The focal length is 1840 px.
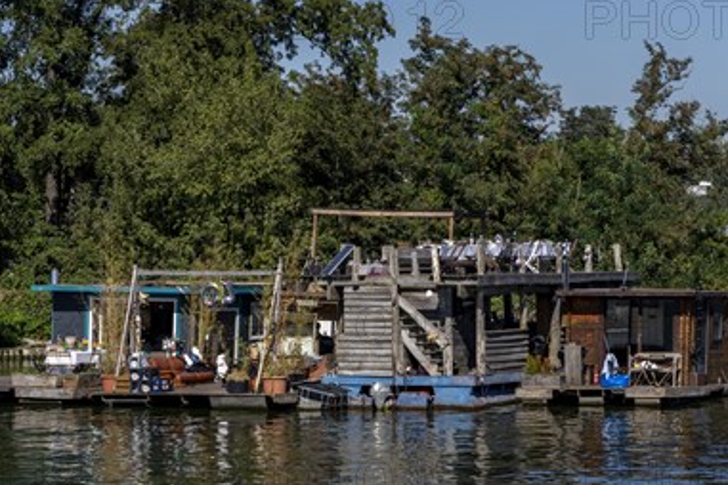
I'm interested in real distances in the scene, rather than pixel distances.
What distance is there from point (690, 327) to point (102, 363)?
19373 mm

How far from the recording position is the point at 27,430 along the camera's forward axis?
2095 inches

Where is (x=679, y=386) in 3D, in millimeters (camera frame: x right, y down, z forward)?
(10143, 4642, 59066)

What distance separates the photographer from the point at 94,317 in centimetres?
6786

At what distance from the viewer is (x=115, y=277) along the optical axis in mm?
64267

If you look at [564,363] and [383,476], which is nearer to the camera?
[383,476]

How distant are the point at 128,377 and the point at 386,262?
899 cm

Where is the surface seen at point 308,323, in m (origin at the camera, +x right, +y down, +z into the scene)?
(-2.11, 3.09, 69.94)

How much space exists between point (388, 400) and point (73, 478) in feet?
48.7

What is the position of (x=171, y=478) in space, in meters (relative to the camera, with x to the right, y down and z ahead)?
(-4.59, 5.61, 43.87)

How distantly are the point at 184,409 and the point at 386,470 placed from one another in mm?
13820

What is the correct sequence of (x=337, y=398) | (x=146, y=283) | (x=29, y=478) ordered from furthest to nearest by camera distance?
(x=146, y=283) → (x=337, y=398) → (x=29, y=478)

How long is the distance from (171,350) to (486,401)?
11735mm

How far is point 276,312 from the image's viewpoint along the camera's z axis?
58662 mm

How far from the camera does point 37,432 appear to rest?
2076 inches

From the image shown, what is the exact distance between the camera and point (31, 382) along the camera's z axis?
58.7 m

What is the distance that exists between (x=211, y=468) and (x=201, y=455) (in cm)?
236

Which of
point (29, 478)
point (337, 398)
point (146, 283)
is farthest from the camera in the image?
point (146, 283)

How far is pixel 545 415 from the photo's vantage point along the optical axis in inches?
2219

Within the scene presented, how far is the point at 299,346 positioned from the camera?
6276cm

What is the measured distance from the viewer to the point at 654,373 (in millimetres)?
59166

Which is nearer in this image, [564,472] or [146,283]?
[564,472]
